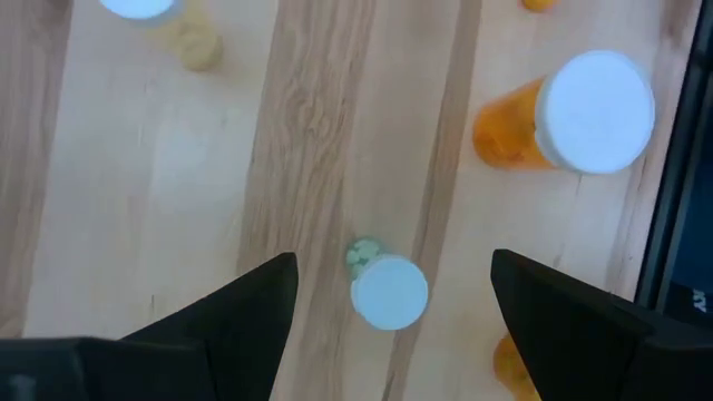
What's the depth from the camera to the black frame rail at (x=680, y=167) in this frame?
20.9 cm

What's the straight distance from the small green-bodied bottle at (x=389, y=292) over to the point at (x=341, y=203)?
7.1 cm

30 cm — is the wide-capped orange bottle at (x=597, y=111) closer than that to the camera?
Yes

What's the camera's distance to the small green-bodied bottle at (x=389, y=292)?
12.0 cm

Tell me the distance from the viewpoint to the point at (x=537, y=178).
19.7 cm

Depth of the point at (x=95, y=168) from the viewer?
16.3 cm

